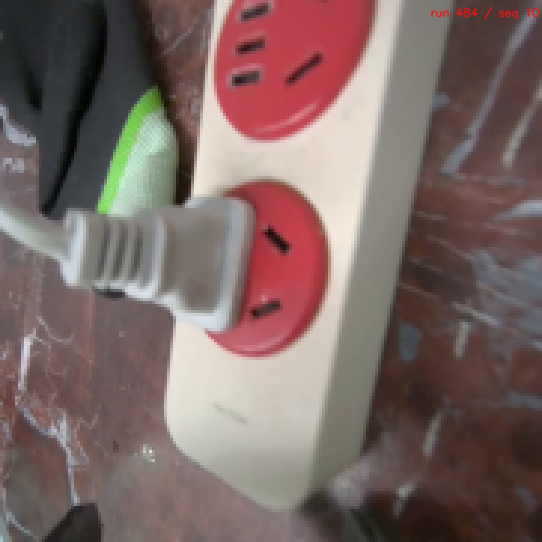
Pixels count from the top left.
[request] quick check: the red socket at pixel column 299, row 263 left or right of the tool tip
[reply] right
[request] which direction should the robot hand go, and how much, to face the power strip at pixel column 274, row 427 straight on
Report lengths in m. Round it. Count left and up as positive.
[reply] [-0.01, 0.03]
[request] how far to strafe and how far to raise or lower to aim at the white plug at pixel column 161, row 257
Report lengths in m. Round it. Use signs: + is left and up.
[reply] [0.01, 0.07]
